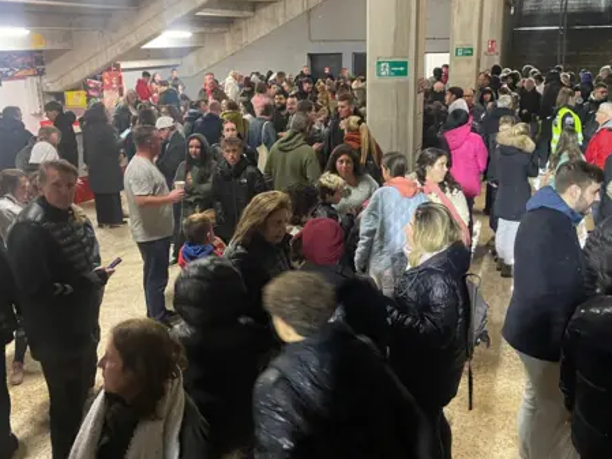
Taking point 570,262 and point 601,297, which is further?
point 570,262

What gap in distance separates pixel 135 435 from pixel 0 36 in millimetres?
14114

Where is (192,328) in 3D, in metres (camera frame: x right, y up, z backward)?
(-0.46, -0.41, -2.57)

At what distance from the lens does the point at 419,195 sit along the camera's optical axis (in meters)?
4.24

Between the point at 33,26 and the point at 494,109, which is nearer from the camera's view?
the point at 494,109

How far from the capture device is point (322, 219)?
3.24 m

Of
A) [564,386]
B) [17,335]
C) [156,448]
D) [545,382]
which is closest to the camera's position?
[156,448]

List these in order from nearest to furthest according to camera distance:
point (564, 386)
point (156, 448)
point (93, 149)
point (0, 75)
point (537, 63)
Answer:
point (156, 448)
point (564, 386)
point (93, 149)
point (0, 75)
point (537, 63)

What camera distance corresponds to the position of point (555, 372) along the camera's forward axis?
3086mm

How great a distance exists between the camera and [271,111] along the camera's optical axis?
8739 millimetres

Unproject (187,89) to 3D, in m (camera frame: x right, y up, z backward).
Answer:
(-4.32, 5.13, -22.57)

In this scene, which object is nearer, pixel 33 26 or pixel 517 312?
pixel 517 312

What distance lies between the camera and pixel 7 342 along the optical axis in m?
3.65

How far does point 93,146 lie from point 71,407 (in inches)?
194

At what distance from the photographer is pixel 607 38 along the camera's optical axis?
2104 centimetres

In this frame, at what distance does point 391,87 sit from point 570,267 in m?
4.78

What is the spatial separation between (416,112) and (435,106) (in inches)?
59.5

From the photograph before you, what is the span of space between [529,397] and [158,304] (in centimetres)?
321

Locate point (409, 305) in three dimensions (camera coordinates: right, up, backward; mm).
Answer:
(461, -338, -2749)

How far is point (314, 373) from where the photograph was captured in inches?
76.4

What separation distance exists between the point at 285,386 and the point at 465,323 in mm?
1249

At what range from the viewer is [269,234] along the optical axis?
10.8 ft

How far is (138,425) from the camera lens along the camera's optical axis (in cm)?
209
